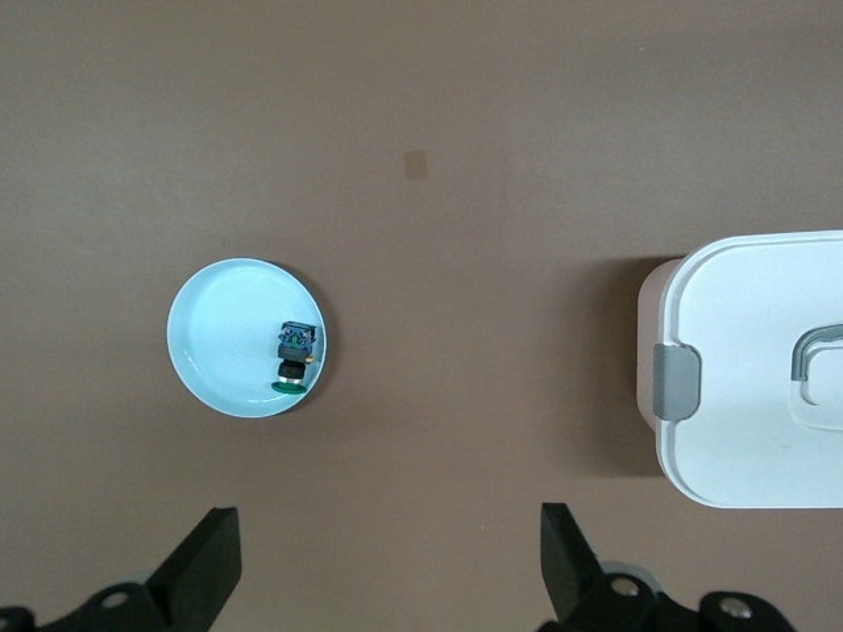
(1) Can I get the width of the light blue plate located at column 217, row 349? Tell me briefly.
Solution: I'd estimate 186 millimeters.
(2) What distance separates the light blue plate located at column 217, row 349 from the small blue-and-green switch located at column 297, row 354? Tell me briefly.
Solution: About 109 millimeters.
(3) Find the distance between the light blue plate located at column 217, row 349 and the camera. Tell me briefly.
Solution: I'd say 603 millimeters.
(4) Which of the small blue-and-green switch located at column 297, row 354 or the white box located at column 751, row 453 is the shorter distance from the camera? Tell me briefly.
Solution: The white box, it seems.
